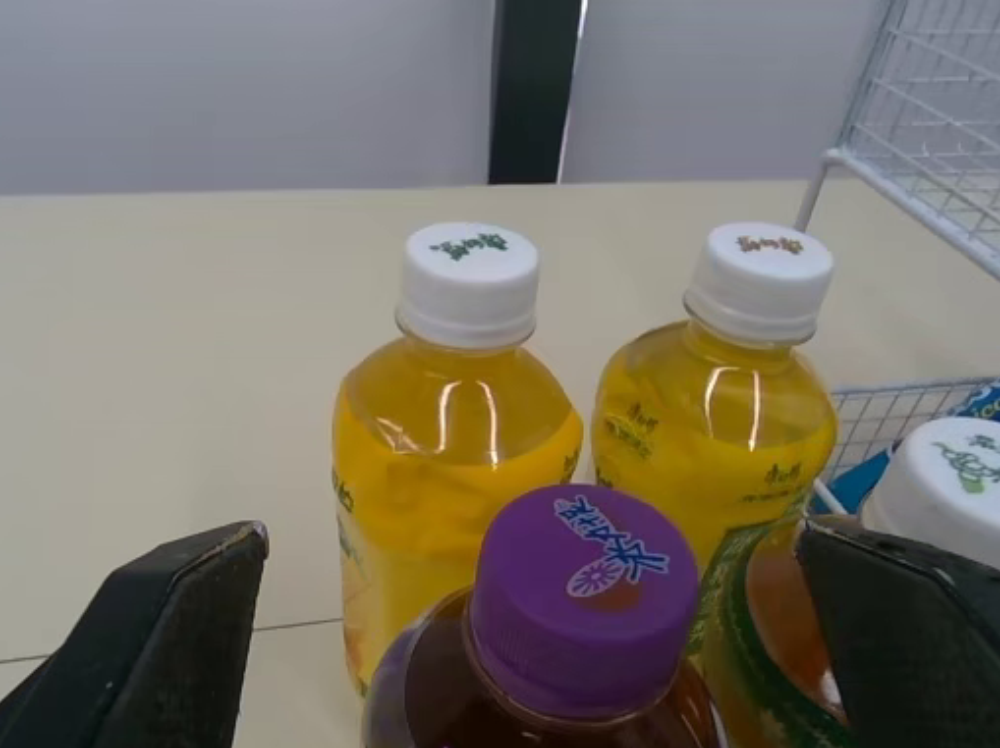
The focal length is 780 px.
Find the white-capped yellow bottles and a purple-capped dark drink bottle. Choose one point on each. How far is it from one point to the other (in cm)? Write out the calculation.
White-capped yellow bottles: at (456, 434), depth ≈ 17.0 cm
Purple-capped dark drink bottle: at (574, 729), depth ≈ 10.3 cm
Difference across the image ≈ 4.6 cm
Depth difference = 17.0 - 10.3 = 6.7 cm
Straight-line distance = √(difference across the image² + depth difference²) = √(4.6² + 6.7²) = 8.1 cm
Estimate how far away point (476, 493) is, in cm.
17.2
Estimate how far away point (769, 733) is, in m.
0.139
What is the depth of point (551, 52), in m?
0.670
